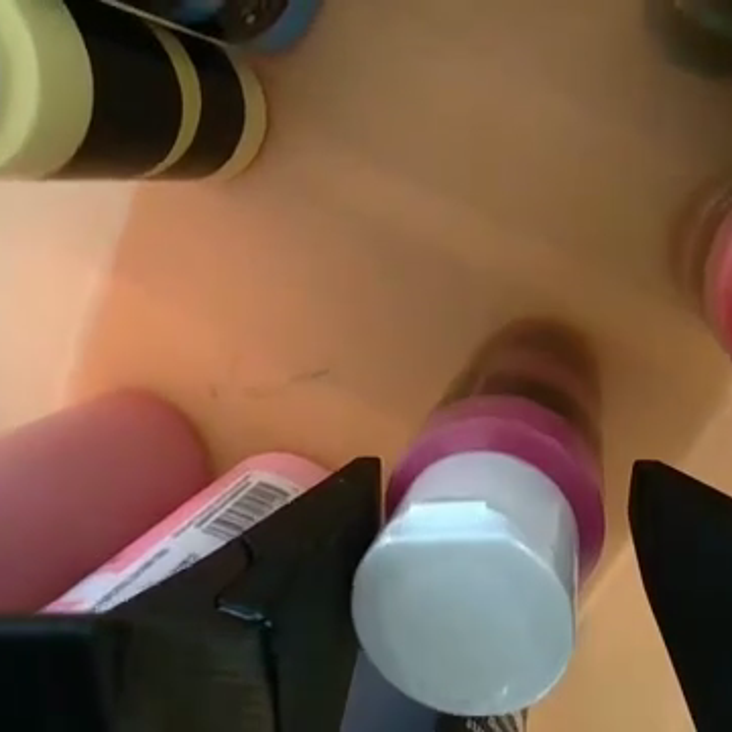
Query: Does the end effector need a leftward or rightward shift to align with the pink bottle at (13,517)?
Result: left
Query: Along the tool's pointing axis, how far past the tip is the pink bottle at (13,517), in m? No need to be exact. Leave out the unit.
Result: 0.02
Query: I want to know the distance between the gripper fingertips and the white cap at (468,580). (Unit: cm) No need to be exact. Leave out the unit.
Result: 4
